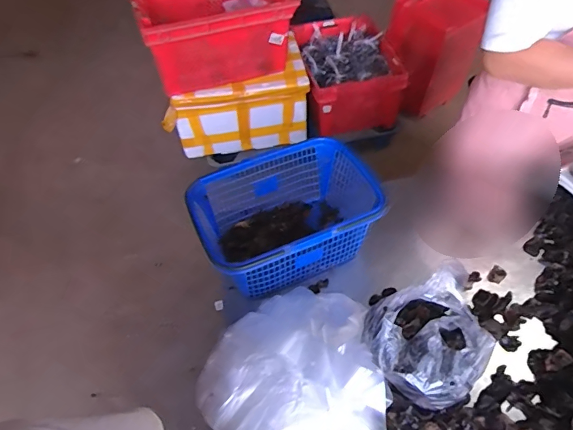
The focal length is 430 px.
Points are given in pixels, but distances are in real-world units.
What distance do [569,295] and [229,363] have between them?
628mm

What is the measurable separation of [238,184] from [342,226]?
0.843ft

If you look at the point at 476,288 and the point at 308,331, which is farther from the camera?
the point at 476,288

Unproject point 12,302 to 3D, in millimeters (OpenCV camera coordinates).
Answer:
(-1103, 355, 1730)

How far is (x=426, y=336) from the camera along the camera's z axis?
2.315 feet

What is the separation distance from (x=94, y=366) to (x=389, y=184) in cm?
130.0

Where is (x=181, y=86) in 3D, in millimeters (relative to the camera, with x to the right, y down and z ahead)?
(-441, -539, 1804)

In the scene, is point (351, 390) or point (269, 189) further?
point (269, 189)

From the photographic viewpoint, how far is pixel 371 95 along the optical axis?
2.024 meters

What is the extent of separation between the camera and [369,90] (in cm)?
200.2

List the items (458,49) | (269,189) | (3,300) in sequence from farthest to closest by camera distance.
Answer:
(458,49) > (3,300) > (269,189)

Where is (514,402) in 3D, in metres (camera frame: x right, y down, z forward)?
(0.368, 0.302, 0.691)

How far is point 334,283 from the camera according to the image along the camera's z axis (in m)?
0.860

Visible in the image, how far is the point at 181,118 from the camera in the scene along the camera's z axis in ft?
6.254

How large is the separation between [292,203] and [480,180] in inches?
17.41

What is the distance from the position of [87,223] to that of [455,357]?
173.4 cm

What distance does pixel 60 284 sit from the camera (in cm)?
180.3

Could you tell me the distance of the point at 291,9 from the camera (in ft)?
5.655

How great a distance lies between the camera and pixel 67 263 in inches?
72.74

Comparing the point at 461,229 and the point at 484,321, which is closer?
the point at 484,321

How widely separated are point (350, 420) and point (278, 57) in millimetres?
1576

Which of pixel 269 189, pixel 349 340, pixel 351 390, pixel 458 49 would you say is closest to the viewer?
pixel 351 390

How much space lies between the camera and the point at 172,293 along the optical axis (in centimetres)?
176.2
